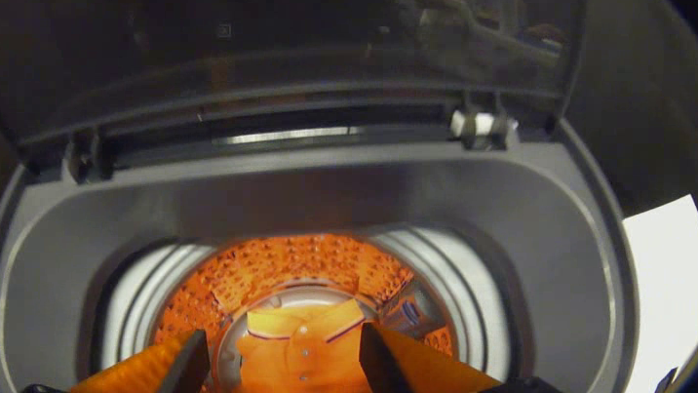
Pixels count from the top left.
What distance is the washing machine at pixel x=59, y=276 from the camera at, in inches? It's roughly 4.7 in from the lens.
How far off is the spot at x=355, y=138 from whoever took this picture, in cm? It's 15.6 cm away.
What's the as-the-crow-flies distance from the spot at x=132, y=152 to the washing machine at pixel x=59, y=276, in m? Somewhere around 0.095 m.
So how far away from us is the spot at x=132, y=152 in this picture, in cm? It's about 14.4 cm away.
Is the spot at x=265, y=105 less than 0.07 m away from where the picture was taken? nope
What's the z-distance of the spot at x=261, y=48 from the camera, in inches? 5.1 in from the camera.
